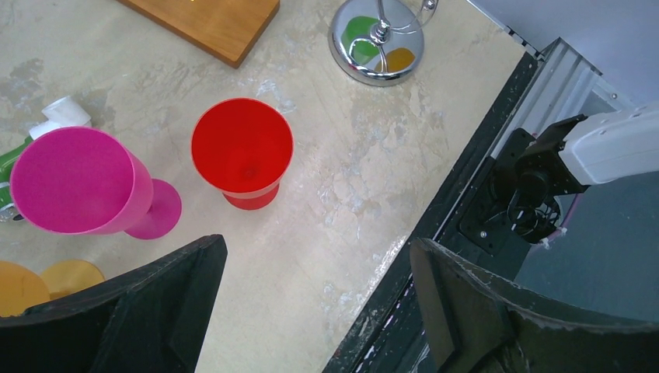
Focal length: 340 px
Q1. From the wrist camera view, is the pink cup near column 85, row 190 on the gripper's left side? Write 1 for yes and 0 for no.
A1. 1

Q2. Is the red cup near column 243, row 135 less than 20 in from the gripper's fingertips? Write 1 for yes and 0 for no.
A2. 1

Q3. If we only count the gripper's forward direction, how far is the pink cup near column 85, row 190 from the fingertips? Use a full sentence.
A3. Projected onto the approach axis, the distance from the fingertips to the pink cup near column 85, row 190 comes to 4.9 in.

